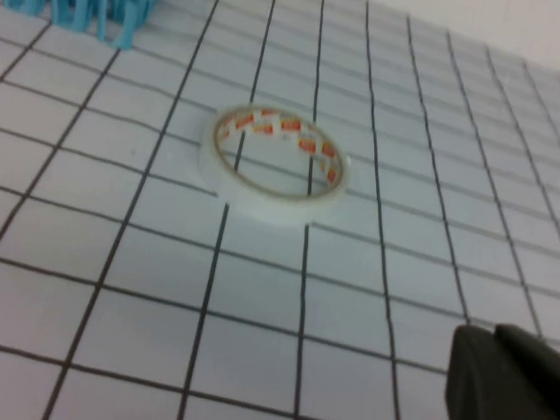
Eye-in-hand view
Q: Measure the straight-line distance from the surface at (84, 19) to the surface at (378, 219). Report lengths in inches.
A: roughly 8.5 in
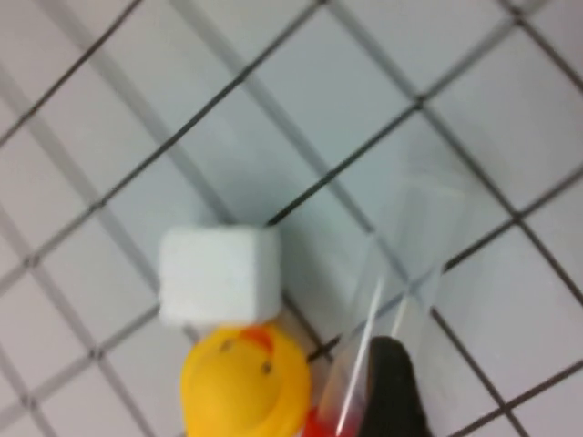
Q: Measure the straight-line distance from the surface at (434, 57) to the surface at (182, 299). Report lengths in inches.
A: roughly 5.1 in
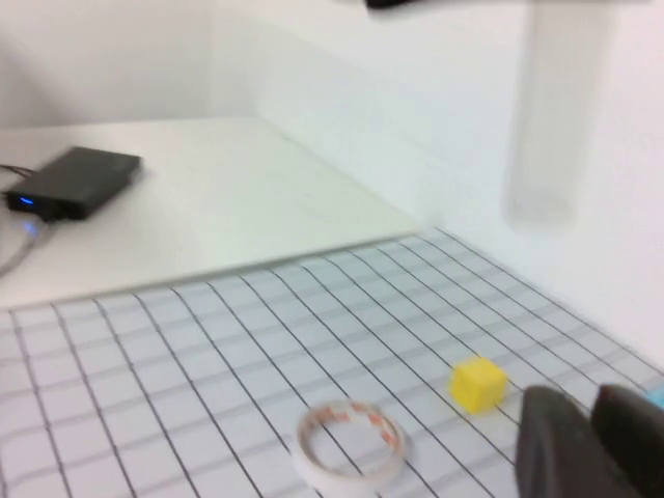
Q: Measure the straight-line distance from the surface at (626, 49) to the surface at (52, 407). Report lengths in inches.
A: roughly 25.4 in
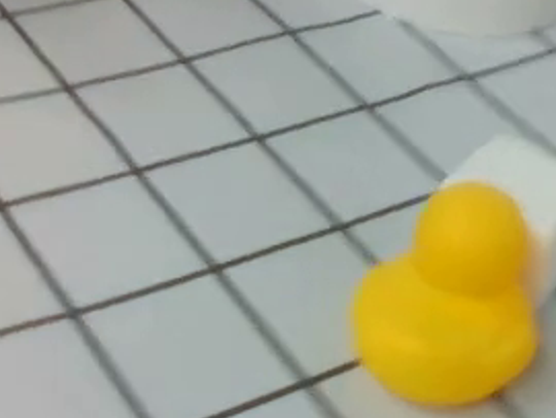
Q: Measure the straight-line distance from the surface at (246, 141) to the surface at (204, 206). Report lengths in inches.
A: roughly 1.4 in
